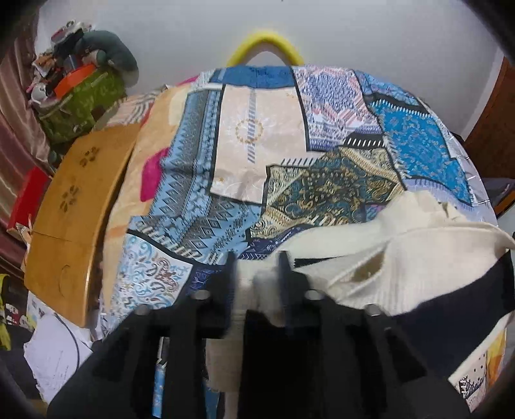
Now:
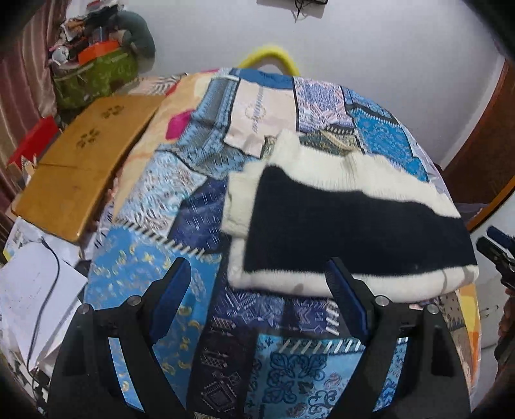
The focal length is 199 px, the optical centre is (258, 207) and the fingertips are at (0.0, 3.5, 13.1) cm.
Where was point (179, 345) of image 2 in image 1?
out of view
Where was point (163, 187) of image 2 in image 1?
[140, 298]
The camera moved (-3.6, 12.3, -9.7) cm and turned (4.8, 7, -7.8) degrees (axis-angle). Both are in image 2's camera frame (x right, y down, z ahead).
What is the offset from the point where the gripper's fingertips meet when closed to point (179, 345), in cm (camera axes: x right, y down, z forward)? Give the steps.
Match in image 1: out of view, so can't triangulate
Depth by eye ≈ 14.4 cm
Right of the camera ≈ -7.4 cm
Down from the camera ≈ 13.0 cm
Offset = (right, down, depth) - fingertips = (-7.4, 13.0, 14.4) - (0.0, 3.5, 13.1) = (-7.4, 9.5, 1.3) cm
Would closing now pinch that exact spot? no
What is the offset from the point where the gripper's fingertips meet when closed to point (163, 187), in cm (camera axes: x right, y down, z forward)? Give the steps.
Match in image 1: (140, 298)
Lens distortion: too large to triangulate
Depth by eye ≈ 24.6 cm
Right of the camera ≈ -12.7 cm
Down from the camera ≈ -2.8 cm
Offset = (right, down, depth) - fingertips = (-12.7, -2.8, 24.6) - (0.0, 3.5, 13.1) = (-12.7, -6.3, 11.5) cm
Would closing now pinch that exact spot? no
